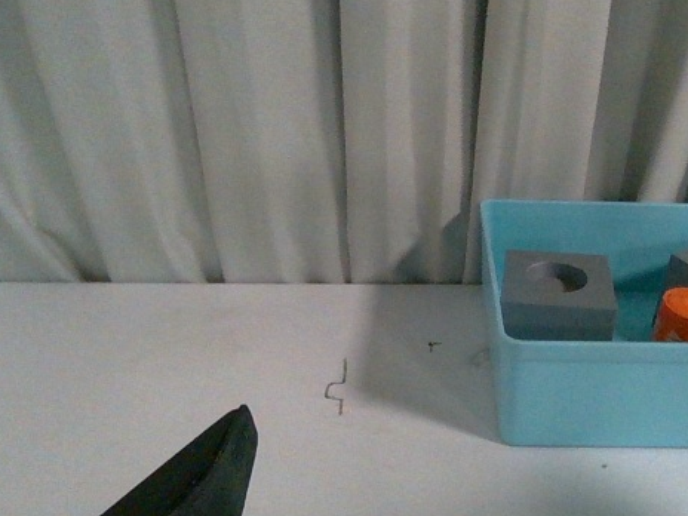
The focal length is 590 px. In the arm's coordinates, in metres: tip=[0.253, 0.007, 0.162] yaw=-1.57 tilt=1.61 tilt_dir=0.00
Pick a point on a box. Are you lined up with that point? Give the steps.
Box: at (653, 393)
Where the gripper would land if it went straight down: below the image
Gap right in the image ≈ 0.152 m
Gap up in the image ≈ 0.245 m
Image right, in the arm's axes = (cos(yaw), sin(yaw)) = (cos(-1.57), sin(-1.57)) = (0.001, -1.000)
Image up, in the arm's axes = (-sin(yaw), cos(yaw)) = (1.000, 0.001)
Move = gap right * image right + gap up * image up = 0.152 * (0.001, -1.000) + 0.245 * (1.000, 0.001) = (0.245, -0.152) m
New position = tip + move = (0.253, 0.007) + (0.245, -0.152) = (0.498, -0.145) m
Distance to move = sqrt(0.245^2 + (-0.152)^2) = 0.288 m
Lined up (within 0.02 m)? 0.288 >= 0.02, so no
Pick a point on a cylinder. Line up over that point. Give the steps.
Cylinder: at (685, 315)
Where the gripper would land if it went straight down: below the image
Gap right in the image ≈ 0.194 m
Gap up in the image ≈ 0.311 m
Image right, in the arm's axes = (cos(yaw), sin(yaw)) = (cos(-1.57), sin(-1.57)) = (0.001, -1.000)
Image up, in the arm's axes = (-sin(yaw), cos(yaw)) = (1.000, 0.001)
Move = gap right * image right + gap up * image up = 0.194 * (0.001, -1.000) + 0.311 * (1.000, 0.001) = (0.311, -0.194) m
New position = tip + move = (0.253, 0.007) + (0.311, -0.194) = (0.564, -0.187) m
Distance to move = sqrt(0.311^2 + (-0.194)^2) = 0.367 m
Lined up before the move (within 0.02 m)? 0.367 >= 0.02, so no
